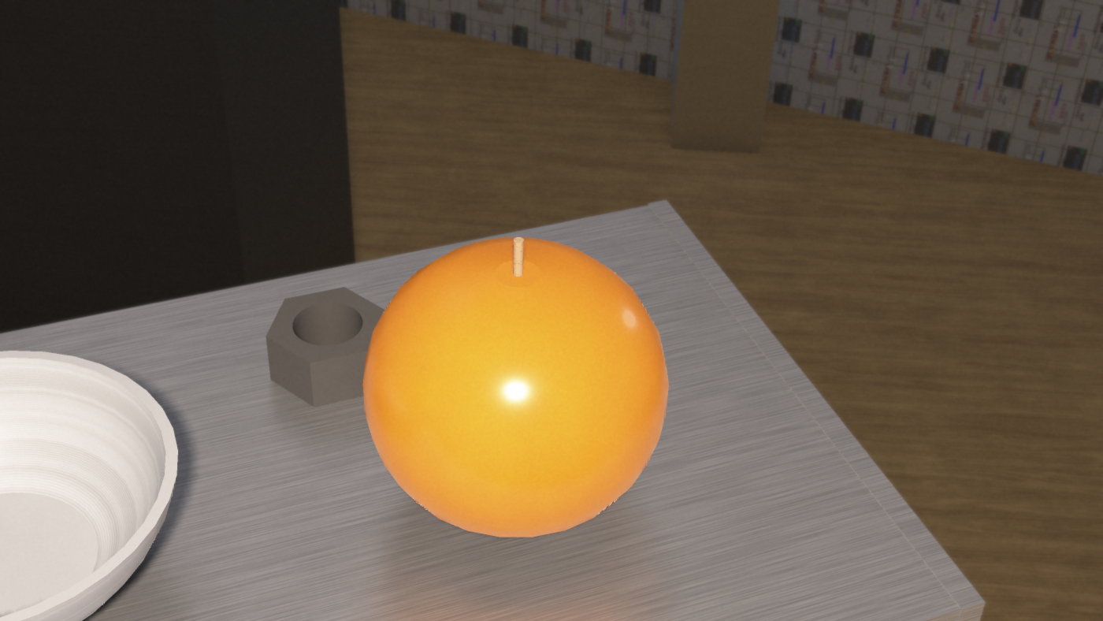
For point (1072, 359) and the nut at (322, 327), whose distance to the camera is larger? point (1072, 359)
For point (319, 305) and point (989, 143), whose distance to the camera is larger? point (989, 143)
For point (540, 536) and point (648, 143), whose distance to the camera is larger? point (648, 143)
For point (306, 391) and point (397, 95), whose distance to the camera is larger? point (397, 95)
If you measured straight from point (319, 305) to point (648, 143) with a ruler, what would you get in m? 2.79 m
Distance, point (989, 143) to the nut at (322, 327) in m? 2.95 m
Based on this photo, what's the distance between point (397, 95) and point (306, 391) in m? 2.94 m
